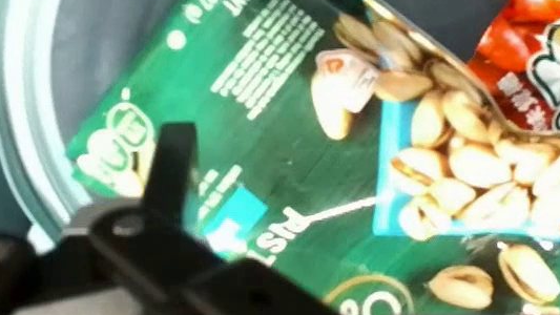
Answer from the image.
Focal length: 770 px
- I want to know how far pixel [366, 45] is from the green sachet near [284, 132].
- Roughly 3.5 cm.
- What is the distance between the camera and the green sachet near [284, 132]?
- Maybe 22.4 cm.
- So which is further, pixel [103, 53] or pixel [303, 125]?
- I'd go with pixel [103, 53].
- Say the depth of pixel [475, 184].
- Roughly 22.7 cm from the viewpoint.
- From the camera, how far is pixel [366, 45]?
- Maybe 22.1 cm.
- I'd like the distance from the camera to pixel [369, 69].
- Maybe 22.1 cm.
